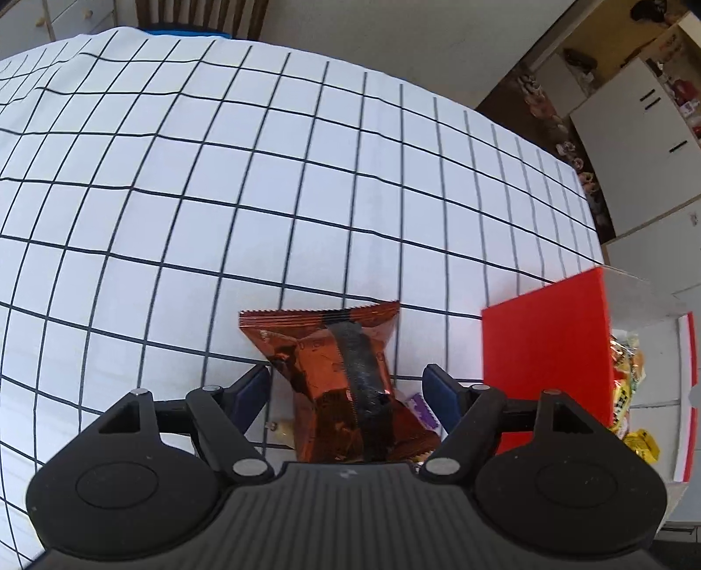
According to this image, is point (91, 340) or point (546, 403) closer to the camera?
point (546, 403)

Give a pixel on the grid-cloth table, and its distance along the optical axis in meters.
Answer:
(218, 175), 0.198 meters

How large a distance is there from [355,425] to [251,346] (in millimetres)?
82

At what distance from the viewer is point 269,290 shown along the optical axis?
190 millimetres

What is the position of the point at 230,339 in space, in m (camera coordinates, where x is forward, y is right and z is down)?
(0.176, -0.066, 0.027)

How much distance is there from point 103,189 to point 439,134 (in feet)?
0.929

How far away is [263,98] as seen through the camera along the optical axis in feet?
0.736

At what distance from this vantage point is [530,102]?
5.869 ft

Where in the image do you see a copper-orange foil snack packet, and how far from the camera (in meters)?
(337, 373), 0.126 meters

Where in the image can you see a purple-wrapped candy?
(420, 407)

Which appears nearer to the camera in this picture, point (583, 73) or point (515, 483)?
point (515, 483)

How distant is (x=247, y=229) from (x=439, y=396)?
147 mm

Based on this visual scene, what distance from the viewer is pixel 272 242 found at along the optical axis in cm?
19.8

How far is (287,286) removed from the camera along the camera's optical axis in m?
0.194

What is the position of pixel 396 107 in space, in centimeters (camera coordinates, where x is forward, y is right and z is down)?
(26.5, 4.5, -17.0)

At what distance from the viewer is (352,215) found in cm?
22.1

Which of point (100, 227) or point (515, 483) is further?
point (100, 227)

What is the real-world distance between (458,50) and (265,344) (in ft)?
3.487

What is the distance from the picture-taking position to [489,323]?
0.223 metres

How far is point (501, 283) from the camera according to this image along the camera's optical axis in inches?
9.81

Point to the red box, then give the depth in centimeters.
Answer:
(543,350), 16.9 centimeters
